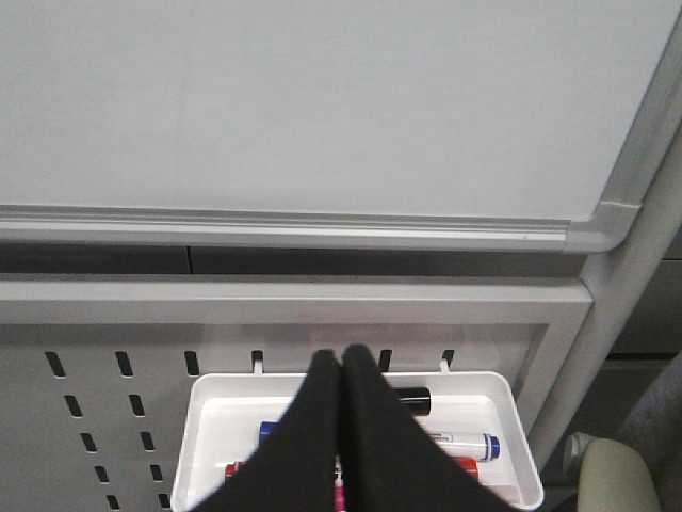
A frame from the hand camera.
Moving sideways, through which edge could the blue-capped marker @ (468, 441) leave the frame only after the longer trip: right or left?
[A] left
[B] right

A

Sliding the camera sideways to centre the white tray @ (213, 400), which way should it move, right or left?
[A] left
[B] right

A

